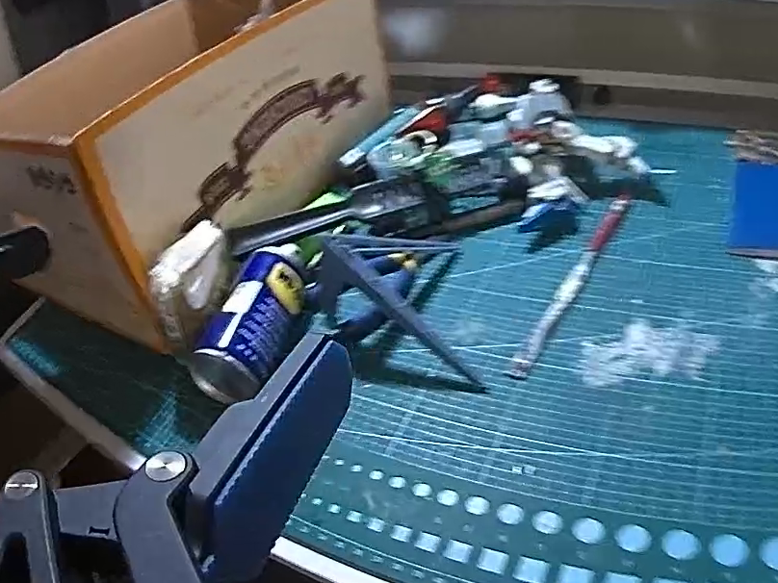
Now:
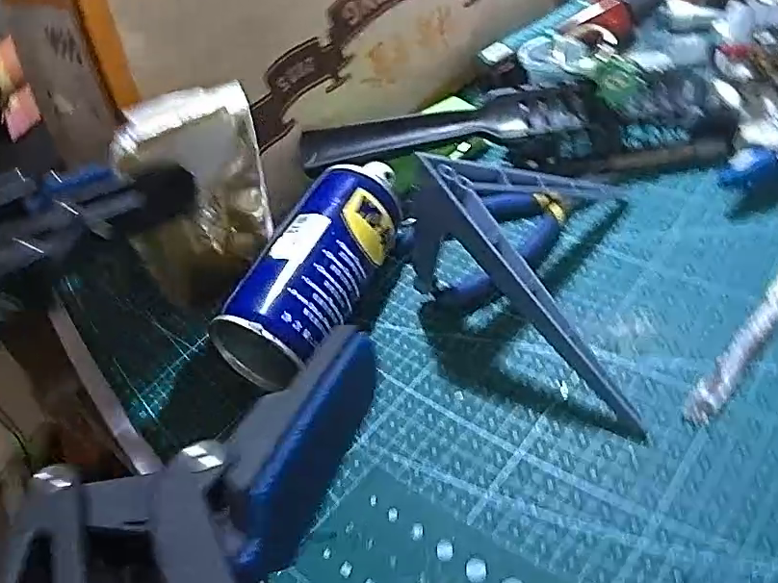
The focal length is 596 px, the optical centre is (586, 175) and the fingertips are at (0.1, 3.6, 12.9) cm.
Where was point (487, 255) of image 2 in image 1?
[374, 294]
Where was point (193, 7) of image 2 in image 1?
[147, 151]
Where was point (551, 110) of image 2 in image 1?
[397, 194]
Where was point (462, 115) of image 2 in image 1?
[335, 206]
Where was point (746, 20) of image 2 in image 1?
[531, 108]
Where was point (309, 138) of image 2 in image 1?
[231, 234]
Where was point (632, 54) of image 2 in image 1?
[450, 145]
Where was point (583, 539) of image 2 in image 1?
[458, 453]
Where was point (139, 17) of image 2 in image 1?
[117, 163]
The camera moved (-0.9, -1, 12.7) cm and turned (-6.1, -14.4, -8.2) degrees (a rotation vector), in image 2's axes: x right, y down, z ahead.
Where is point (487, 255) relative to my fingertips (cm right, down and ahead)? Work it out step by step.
Match in image 1: (374, 294)
Lens distortion: too large to triangulate
Depth by eye ≈ 19.3 cm
Right of the camera = (x − centre x) × depth / focal length = (487 − 586) × 19.3 / 596 = -3.2 cm
Down from the camera = (y − centre y) × depth / focal length = (255 − 175) × 19.3 / 596 = 2.6 cm
From the fingertips = (right, down, depth) − fingertips = (-3.2, 2.6, 19.3) − (0.1, 3.6, 12.9) = (-3.3, -1.0, 6.4) cm
Would the fingertips close on that exact spot? no
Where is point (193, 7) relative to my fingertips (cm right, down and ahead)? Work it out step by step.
Match in image 1: (147, 151)
Lens distortion: too large to triangulate
Depth by eye ≈ 19.6 cm
Right of the camera ≈ -15.9 cm
Down from the camera ≈ -6.8 cm
From the fingertips = (right, down, depth) − fingertips = (-15.9, -6.8, 19.6) − (0.1, 3.6, 12.9) = (-16.0, -10.4, 6.7) cm
Would the fingertips close on that exact spot? no
